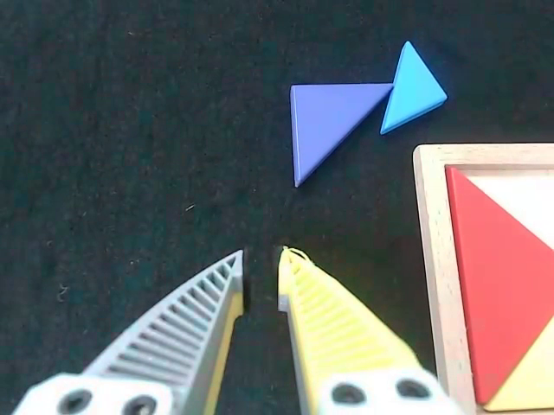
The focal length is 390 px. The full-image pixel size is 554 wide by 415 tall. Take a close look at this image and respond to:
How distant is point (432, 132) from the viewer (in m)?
0.18

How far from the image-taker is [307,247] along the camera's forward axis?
6.72 inches

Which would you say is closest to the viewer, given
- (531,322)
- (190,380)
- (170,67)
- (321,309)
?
(190,380)

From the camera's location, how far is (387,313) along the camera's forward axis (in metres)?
0.16

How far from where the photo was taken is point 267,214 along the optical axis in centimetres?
17.4

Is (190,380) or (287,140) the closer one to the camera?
(190,380)

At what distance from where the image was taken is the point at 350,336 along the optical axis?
0.299 feet

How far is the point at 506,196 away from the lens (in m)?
0.17

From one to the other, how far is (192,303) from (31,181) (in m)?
0.12

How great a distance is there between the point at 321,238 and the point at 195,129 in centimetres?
7.7

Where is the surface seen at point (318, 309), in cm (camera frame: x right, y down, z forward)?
(1.3, 2.8, 10.2)

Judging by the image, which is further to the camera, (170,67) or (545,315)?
(170,67)

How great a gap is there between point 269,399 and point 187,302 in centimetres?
7.8

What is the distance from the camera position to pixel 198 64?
0.630 feet

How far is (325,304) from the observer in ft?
0.34

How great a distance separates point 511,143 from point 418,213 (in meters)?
0.06

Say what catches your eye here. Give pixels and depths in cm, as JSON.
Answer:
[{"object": "dark blue triangle", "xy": [328, 124], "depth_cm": 17.5}, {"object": "light blue triangle", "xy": [413, 89], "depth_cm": 18.0}]

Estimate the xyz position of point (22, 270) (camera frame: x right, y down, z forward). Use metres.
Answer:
(-0.104, 0.029, 0.168)
